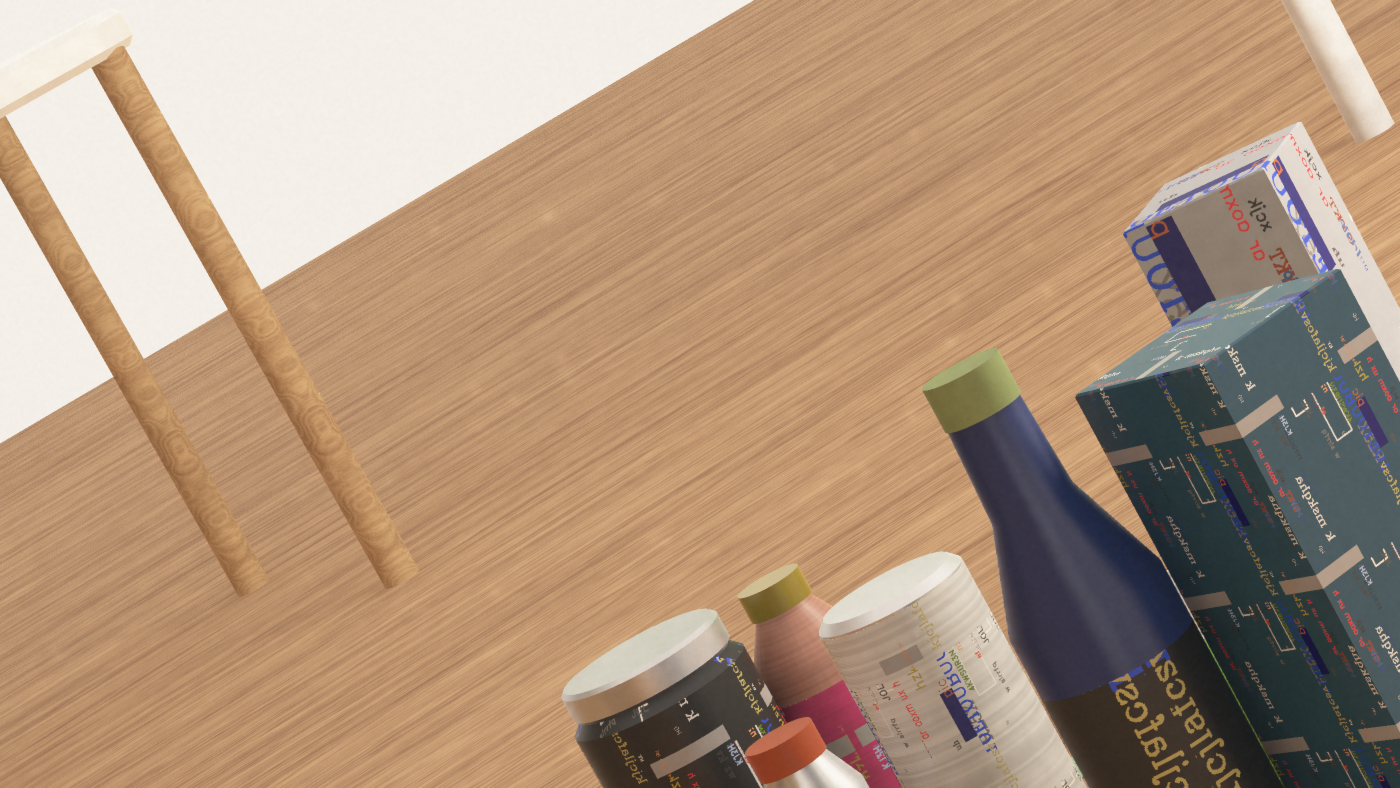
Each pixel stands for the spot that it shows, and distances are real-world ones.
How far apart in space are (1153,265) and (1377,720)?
38.0cm

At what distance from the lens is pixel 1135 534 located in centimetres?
241.7

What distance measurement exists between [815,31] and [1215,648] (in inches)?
164.94

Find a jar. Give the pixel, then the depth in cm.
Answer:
[672, 708], 204.3 cm

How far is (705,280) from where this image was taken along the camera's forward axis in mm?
4200

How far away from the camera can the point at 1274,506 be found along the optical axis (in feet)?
5.370

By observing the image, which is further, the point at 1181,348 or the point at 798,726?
the point at 798,726

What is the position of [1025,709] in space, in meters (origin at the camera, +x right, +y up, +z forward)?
(0.132, -0.128, 1.960)

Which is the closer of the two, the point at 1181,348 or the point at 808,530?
the point at 1181,348

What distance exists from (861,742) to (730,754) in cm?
7.6

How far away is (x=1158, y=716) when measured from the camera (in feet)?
5.477

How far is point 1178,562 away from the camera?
1.695m

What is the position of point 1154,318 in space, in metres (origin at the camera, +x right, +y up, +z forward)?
(0.276, 0.046, 2.939)

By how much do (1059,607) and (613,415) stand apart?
2070 millimetres

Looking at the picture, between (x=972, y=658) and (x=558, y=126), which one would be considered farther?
(x=558, y=126)

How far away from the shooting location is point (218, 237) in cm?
345.4

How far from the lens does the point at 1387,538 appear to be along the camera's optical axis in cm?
165.6

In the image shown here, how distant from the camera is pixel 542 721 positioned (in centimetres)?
274.9
